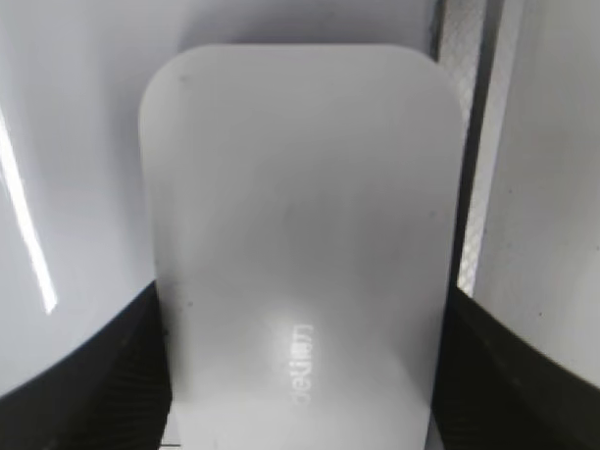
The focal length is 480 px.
Of the two, the spot at (576,294) and the white eraser seen at (298,206), which is closest to the camera? Answer in a sentence.

Comparing how far the spot at (576,294) and the white eraser seen at (298,206) are from the camera, the nearer is the white eraser seen at (298,206).

i need the depth for the spot at (38,161)
Answer in centimetres. Answer in a sentence.

Relative to the camera, the spot at (38,161) sits at a depth of 13.1 centimeters.

What's the depth to the spot at (102,79), in centimetres? Answer in a sentence.

The estimated depth of the spot at (102,79) from the camera is 12.1 centimeters.

If I'm looking through this camera, how far away is the spot at (400,172), in centimetres? Answer in a sentence.

From the lens, the spot at (400,172) is about 9.3 centimeters away.

Work out how far the spot at (166,286) is from the camera's viewpoint. Answer in centimetres. Answer in a sentence.

The depth of the spot at (166,286) is 10.2 centimeters.

Does the spot at (558,136) fall at a range of less than 33 centimeters from the camera?

Yes

Find the depth of the spot at (12,112). Answer in centimetres. Answer in a sentence.

The range from the camera to the spot at (12,112) is 12.5 centimeters.

